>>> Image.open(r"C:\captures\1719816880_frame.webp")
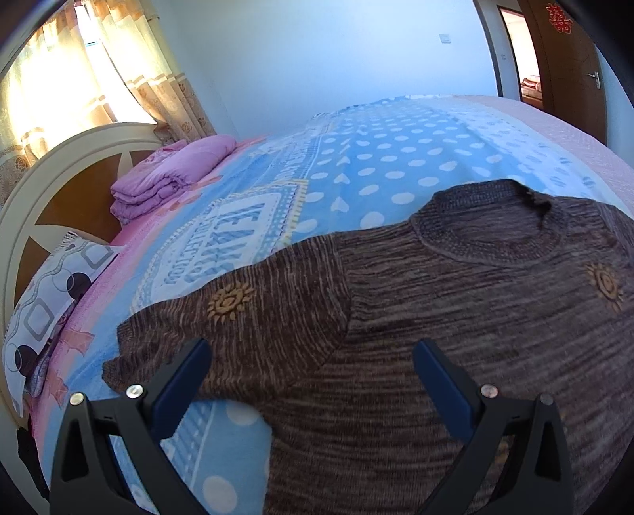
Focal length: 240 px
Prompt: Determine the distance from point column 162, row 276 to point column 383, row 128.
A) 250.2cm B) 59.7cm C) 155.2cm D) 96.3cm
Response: B

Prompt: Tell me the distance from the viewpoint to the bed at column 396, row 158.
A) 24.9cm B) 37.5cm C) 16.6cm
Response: B

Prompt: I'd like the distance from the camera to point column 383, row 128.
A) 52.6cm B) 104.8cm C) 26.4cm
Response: A

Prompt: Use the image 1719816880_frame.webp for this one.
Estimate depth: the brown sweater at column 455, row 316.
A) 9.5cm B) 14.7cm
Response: B

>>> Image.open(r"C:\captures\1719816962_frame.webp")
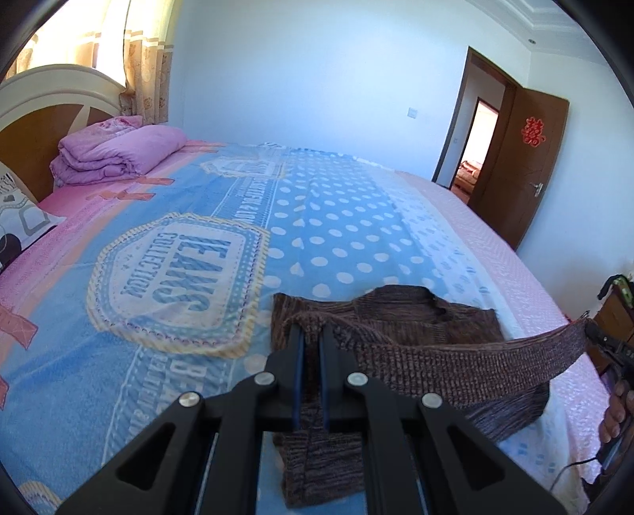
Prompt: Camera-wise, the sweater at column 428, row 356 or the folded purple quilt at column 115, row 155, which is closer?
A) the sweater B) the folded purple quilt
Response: A

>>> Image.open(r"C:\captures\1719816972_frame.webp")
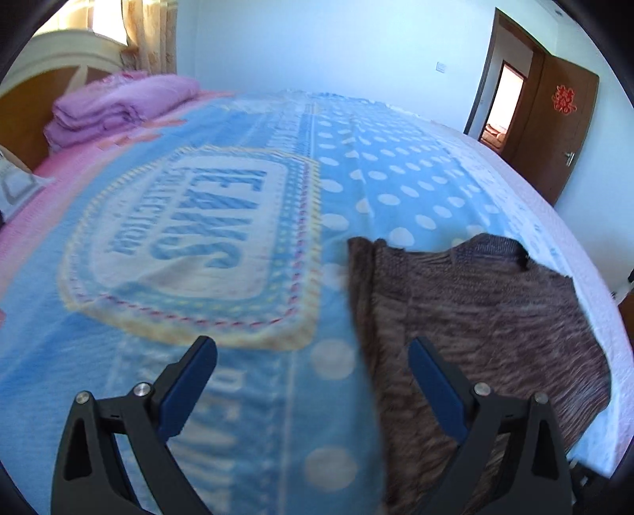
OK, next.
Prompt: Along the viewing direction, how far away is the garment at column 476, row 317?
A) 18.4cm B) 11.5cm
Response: A

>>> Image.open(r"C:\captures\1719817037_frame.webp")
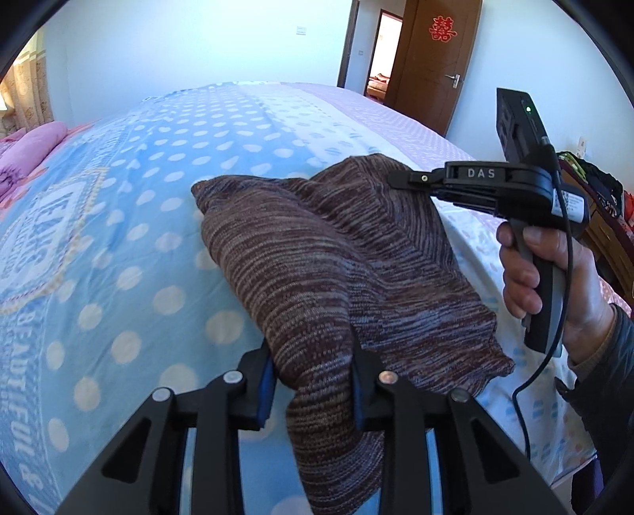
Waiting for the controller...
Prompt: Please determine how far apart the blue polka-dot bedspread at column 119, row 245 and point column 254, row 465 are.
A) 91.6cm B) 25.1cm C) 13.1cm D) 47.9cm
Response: B

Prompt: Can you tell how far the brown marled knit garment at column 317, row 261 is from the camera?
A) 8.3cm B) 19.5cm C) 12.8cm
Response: C

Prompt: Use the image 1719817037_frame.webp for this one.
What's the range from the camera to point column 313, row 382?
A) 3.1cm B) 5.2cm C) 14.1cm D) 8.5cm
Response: D

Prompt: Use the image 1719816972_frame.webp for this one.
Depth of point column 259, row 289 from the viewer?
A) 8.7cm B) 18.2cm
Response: B

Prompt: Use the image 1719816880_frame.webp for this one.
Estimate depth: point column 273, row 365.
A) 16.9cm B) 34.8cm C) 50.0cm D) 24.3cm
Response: A

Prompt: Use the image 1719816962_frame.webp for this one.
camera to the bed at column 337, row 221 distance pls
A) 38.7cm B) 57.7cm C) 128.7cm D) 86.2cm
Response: B

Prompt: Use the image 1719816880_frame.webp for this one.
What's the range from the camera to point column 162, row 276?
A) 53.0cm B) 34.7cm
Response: B

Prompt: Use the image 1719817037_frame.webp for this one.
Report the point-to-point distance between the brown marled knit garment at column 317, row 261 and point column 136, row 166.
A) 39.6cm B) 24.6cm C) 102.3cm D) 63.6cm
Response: A

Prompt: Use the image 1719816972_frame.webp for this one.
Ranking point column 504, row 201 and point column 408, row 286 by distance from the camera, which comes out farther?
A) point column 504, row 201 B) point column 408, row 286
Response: A

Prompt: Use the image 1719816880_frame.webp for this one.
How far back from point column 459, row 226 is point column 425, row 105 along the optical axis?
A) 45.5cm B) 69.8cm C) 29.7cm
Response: A

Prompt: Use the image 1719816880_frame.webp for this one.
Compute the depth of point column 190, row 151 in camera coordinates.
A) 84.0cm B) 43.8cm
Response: A

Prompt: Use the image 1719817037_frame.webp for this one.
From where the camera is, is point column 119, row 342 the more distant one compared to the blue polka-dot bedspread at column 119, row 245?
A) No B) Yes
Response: A

